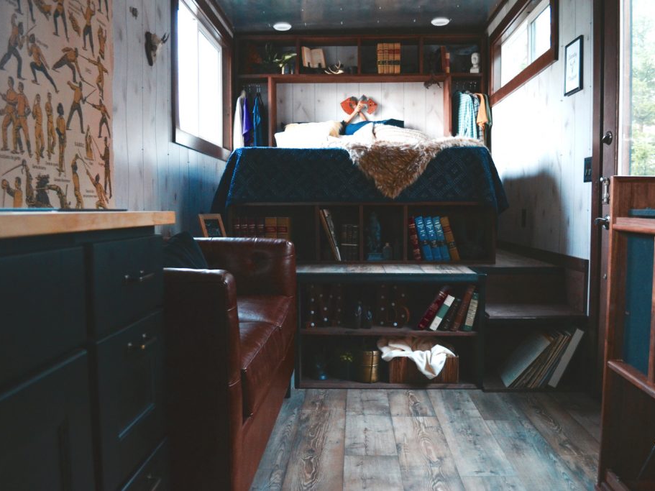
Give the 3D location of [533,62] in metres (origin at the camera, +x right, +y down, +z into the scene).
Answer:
(1.45, -1.29, 3.52)

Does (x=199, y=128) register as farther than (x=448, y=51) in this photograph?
No

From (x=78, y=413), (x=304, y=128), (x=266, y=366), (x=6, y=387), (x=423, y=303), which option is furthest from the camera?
(x=304, y=128)

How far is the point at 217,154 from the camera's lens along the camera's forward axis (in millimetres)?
4047

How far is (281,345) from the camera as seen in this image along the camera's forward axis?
2011 millimetres

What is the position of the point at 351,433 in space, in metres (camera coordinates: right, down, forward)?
(0.10, 0.80, 2.14)

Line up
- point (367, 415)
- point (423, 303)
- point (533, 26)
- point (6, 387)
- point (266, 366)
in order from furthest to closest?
1. point (533, 26)
2. point (423, 303)
3. point (367, 415)
4. point (266, 366)
5. point (6, 387)

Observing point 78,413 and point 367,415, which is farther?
point 367,415

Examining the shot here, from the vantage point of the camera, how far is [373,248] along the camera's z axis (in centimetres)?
332

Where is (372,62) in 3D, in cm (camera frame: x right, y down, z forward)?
(47, -189, 520)

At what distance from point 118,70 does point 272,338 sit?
54.5 inches

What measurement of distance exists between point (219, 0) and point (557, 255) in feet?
10.7

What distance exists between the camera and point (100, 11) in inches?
81.2

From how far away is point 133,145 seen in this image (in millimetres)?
2409

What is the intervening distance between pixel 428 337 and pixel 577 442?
989mm

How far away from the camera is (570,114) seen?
9.36 feet

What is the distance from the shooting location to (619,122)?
2355mm

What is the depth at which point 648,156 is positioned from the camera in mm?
2196

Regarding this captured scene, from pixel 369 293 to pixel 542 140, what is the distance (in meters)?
1.57

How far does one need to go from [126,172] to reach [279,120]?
124 inches

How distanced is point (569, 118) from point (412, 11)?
2183 millimetres

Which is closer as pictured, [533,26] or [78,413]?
[78,413]

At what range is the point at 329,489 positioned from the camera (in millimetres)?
1701
